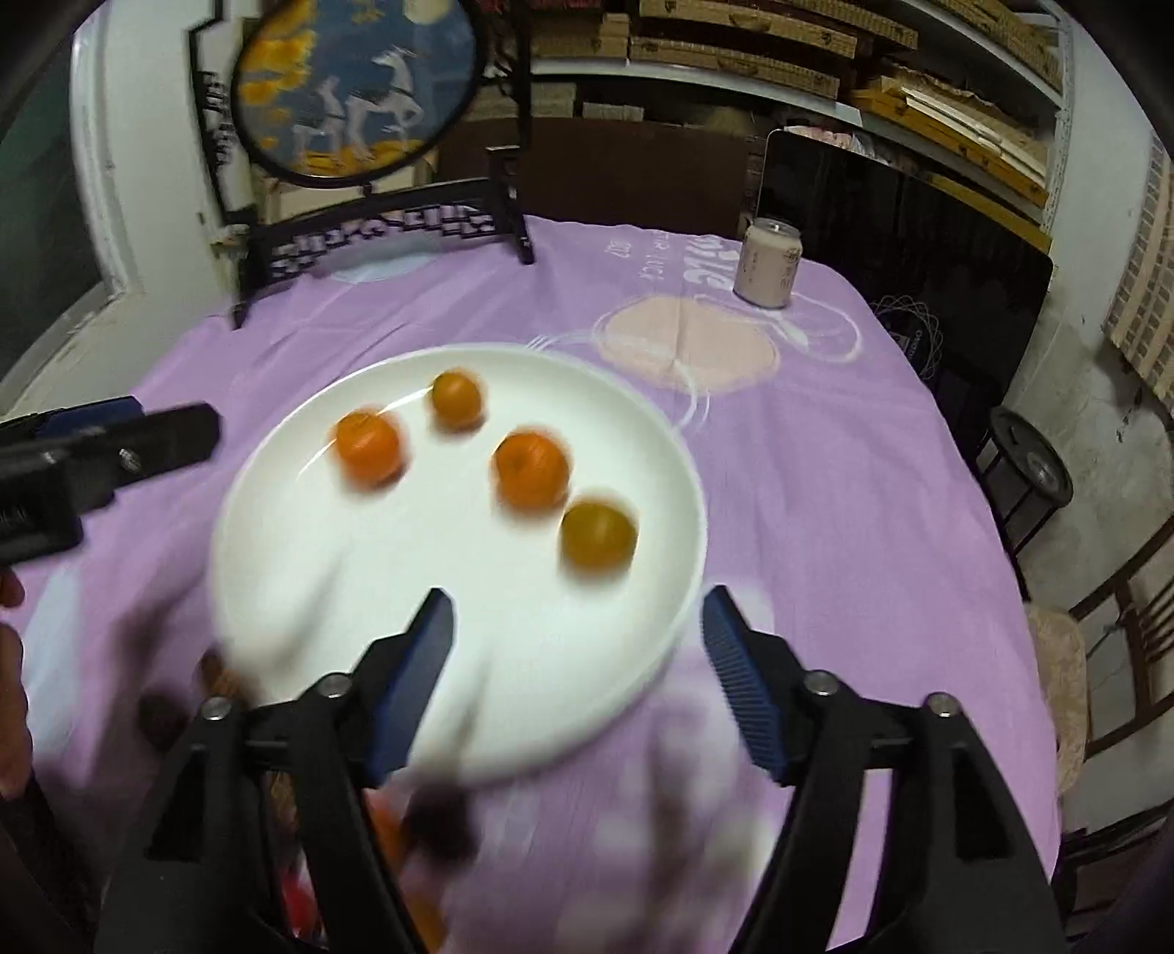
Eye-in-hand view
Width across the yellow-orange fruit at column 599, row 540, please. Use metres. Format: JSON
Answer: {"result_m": 0.034}
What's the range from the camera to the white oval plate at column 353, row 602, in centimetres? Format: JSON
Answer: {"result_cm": 19.7}
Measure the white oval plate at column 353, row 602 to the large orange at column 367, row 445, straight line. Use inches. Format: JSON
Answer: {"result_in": 3.3}
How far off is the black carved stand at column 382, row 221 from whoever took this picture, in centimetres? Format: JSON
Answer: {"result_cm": 45.7}
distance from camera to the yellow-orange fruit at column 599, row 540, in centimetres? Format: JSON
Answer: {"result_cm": 19.5}
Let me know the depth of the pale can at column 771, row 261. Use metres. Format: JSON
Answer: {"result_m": 0.395}
